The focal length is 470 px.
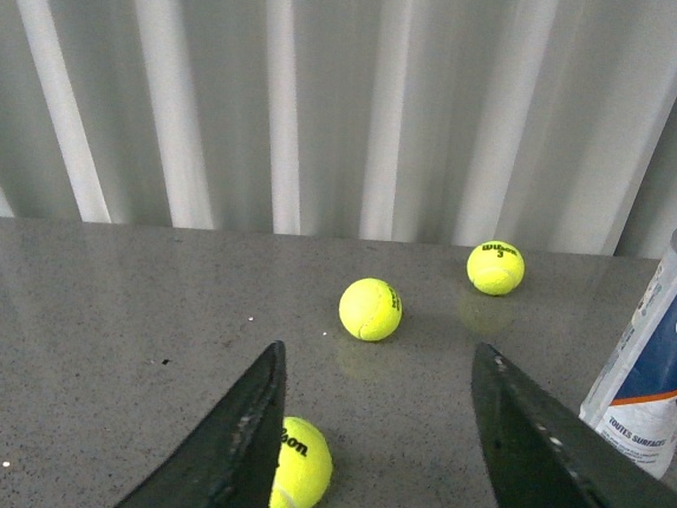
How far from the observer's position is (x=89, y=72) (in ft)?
1.979

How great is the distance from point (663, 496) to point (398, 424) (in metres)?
0.379

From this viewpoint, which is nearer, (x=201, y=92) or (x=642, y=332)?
(x=642, y=332)

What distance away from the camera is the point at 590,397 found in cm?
37.6

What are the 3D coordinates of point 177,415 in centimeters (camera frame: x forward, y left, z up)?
(41.3, 14.3, -14.3)

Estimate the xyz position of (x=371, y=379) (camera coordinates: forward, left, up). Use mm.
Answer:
(466, -33, -125)

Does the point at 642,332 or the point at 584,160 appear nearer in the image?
the point at 642,332

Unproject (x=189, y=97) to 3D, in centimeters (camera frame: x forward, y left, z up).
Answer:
(61.0, 19.3, 20.3)

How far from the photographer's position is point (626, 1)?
1.807ft

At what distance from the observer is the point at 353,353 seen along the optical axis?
1.630 feet

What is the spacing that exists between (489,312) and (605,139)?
287 millimetres

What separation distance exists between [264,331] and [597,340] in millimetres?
381

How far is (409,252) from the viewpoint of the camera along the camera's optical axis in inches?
27.46

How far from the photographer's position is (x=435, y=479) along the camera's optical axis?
0.374m

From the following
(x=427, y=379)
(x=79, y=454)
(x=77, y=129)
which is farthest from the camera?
(x=77, y=129)

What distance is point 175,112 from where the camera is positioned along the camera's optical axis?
619 millimetres

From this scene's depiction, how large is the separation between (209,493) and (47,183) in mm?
809

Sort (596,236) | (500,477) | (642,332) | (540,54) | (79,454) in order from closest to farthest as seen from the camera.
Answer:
(500,477) → (642,332) → (79,454) → (540,54) → (596,236)

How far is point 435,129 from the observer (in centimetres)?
63.8

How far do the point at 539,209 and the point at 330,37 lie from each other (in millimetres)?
389

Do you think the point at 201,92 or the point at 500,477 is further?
the point at 201,92

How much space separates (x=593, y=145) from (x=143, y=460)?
651mm

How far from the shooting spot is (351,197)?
27.86 inches
